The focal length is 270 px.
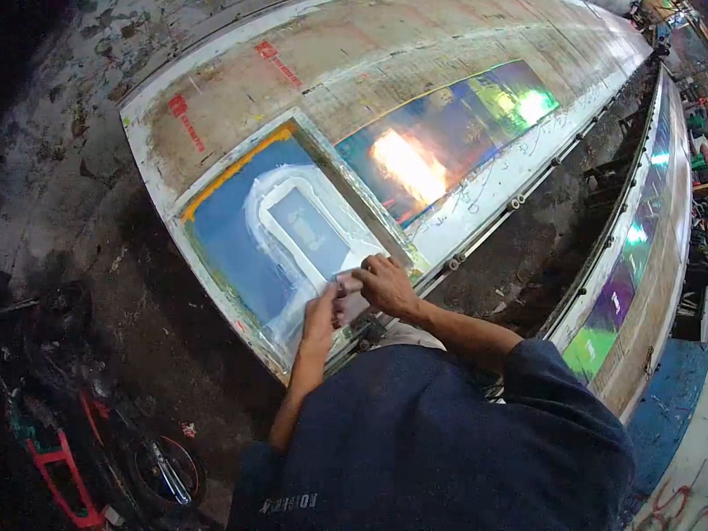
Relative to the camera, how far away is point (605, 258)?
75.5 cm

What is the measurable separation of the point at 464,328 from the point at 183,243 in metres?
0.66

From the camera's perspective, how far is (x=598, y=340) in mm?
751

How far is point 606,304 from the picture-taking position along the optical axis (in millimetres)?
766

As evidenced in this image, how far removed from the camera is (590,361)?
0.74 m

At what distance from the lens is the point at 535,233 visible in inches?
61.13

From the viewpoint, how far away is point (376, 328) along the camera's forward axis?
0.63 meters

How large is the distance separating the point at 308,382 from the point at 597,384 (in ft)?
3.97

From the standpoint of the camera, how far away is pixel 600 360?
74.6 cm

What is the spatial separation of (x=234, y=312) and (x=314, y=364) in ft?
0.86

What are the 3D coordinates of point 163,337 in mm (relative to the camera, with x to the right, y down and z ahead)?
(-1110, 396, 1245)

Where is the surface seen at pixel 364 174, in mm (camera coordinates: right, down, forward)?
(23, -235, 679)

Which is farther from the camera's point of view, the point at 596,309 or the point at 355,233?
the point at 596,309

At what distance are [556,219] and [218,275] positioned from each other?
6.748 ft

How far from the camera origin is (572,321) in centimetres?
72.4

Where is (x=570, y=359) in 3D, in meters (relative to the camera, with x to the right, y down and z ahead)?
(0.793, 0.351, 0.729)

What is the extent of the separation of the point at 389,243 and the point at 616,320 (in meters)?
1.12

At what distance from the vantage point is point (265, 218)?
64.5 centimetres

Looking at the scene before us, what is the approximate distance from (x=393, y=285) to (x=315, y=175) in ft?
1.16

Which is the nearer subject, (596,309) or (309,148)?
(309,148)

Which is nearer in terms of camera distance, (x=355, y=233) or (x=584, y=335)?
(x=355, y=233)
